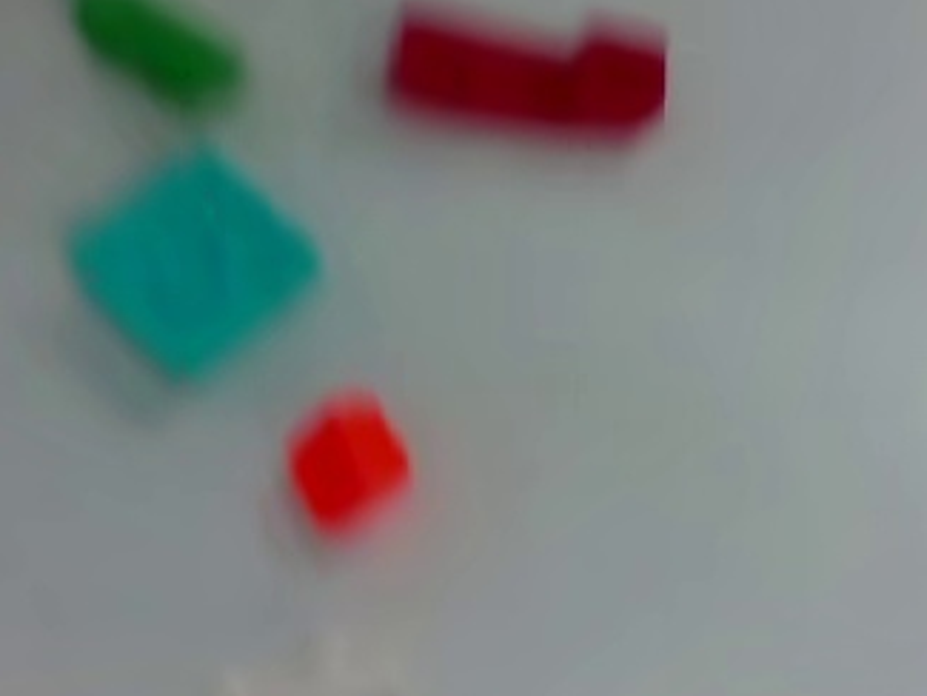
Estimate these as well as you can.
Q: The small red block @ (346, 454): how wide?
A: roughly 19 mm
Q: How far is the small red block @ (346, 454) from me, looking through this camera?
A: It's about 280 mm away.
